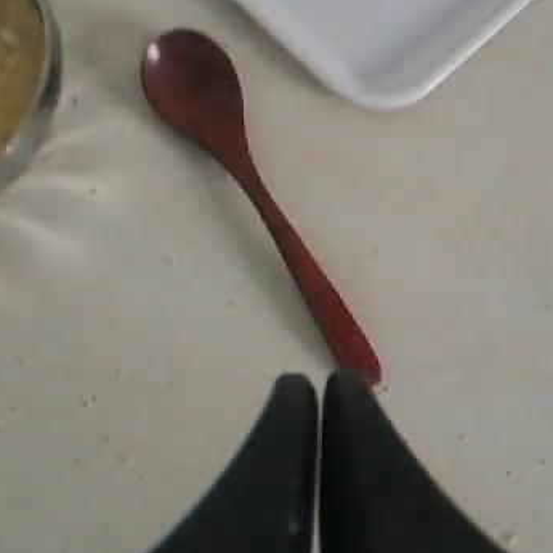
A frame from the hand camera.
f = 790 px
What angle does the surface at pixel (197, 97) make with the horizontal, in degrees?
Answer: 11 degrees
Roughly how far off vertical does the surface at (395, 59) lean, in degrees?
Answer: 86 degrees
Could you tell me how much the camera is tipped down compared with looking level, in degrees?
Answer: 77 degrees
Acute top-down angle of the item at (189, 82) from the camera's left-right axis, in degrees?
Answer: 64 degrees
